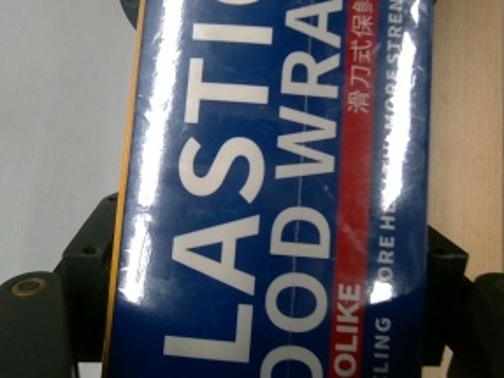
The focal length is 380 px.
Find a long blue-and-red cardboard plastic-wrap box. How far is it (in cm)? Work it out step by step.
Location: (269, 264)
Edge pixels: (119, 207), (425, 214)
Size in pixels = sqrt((425 - 119)^2 + (214 - 207)^2) = 306 px
Physical size: about 5.4 cm
Distance from the camera = focal length * physical size / size in pixels = 380 * 5.4 / 306 = 6.7 cm
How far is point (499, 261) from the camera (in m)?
0.168
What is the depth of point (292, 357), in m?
0.064
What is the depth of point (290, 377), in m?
0.064
